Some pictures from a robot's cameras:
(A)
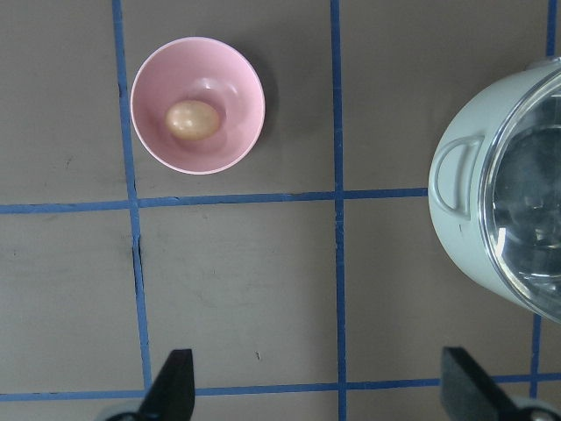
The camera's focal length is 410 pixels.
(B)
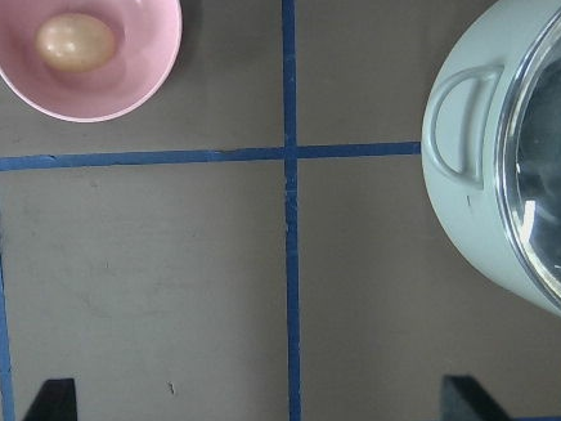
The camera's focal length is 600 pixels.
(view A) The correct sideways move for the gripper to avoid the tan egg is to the right.
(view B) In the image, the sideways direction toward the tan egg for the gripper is left.
